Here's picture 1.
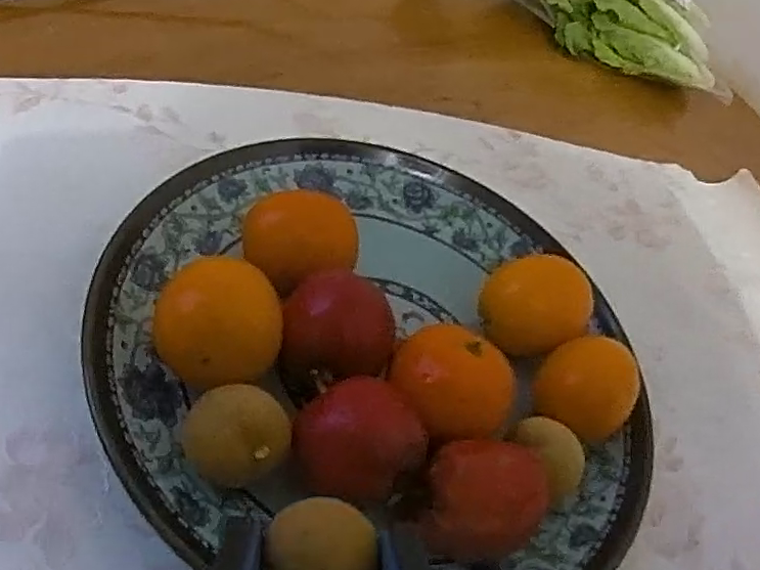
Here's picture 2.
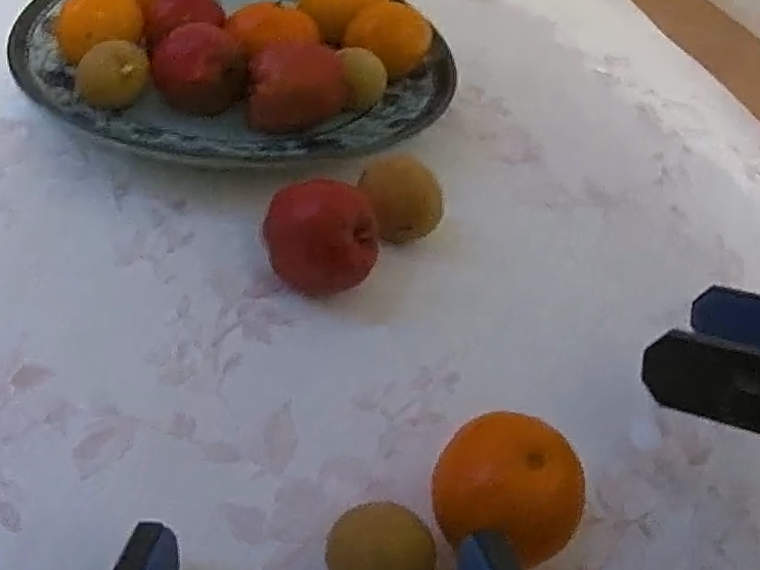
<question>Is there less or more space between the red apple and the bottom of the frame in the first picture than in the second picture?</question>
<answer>less</answer>
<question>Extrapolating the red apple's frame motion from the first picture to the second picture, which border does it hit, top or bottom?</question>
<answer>top</answer>
